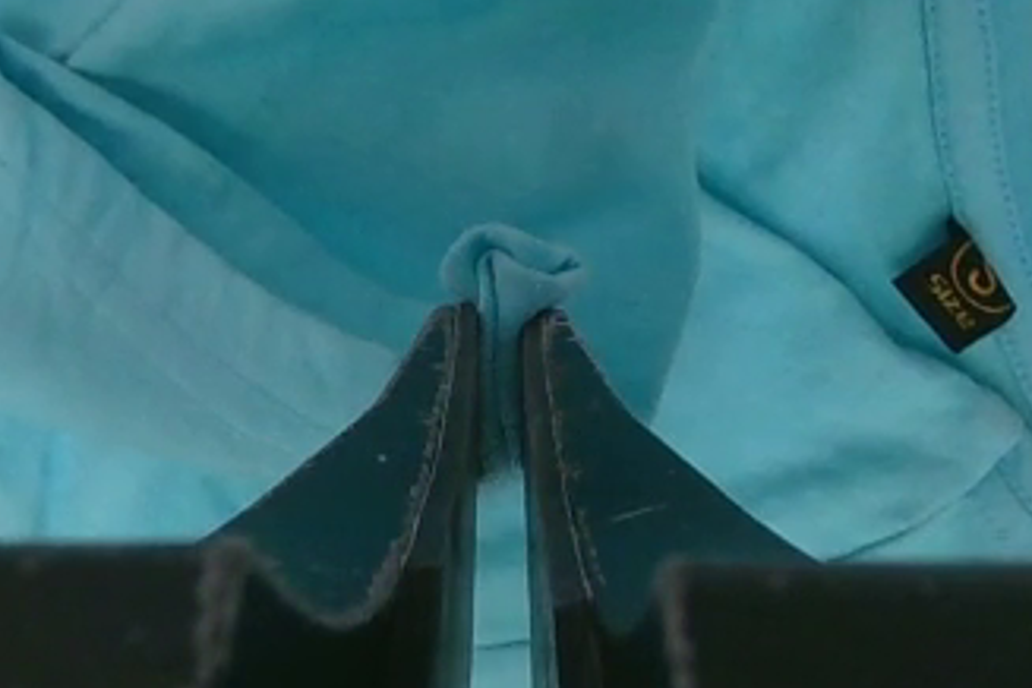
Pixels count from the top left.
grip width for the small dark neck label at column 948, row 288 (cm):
1.7
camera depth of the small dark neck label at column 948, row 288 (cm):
20.1
